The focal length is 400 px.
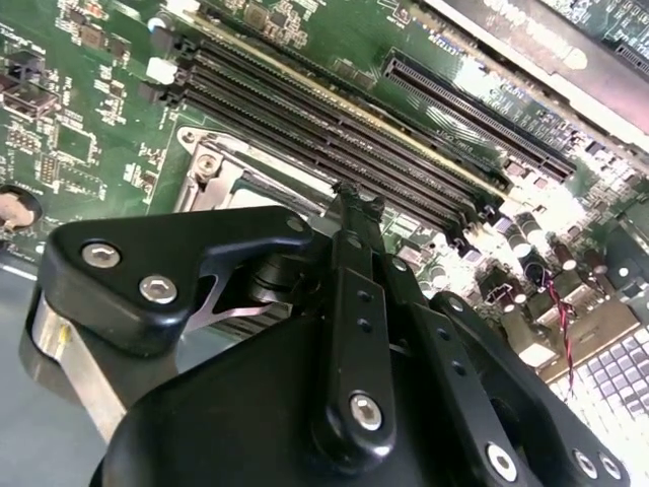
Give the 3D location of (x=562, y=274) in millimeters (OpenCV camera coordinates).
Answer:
(123, 17, 204)

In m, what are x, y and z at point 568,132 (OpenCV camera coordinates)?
(0.100, -0.044, 0.162)

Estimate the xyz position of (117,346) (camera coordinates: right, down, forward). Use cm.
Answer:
(-3.6, 1.8, 7.0)

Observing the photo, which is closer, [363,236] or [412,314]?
[412,314]

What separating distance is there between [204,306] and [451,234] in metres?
0.13

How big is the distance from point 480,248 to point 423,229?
2.9 centimetres

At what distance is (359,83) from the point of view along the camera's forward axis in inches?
6.12

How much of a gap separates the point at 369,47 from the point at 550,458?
5.38 inches

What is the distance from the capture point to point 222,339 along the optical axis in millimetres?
250

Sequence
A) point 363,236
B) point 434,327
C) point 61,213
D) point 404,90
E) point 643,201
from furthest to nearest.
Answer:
point 61,213 → point 643,201 → point 404,90 → point 363,236 → point 434,327

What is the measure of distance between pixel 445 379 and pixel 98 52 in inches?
6.61

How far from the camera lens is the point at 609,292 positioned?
0.635ft

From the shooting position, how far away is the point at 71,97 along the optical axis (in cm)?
16.6

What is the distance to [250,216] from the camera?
106mm

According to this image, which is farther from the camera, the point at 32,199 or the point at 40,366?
the point at 32,199

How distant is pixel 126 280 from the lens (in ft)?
0.23

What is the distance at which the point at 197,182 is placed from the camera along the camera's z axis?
182 millimetres

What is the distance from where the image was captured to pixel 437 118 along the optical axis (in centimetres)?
16.3

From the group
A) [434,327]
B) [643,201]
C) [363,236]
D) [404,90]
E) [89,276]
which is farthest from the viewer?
[643,201]

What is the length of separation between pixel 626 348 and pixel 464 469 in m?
0.16

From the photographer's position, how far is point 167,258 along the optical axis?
7.9cm

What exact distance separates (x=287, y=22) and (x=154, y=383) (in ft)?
0.42

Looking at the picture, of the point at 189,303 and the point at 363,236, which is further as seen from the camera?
the point at 363,236
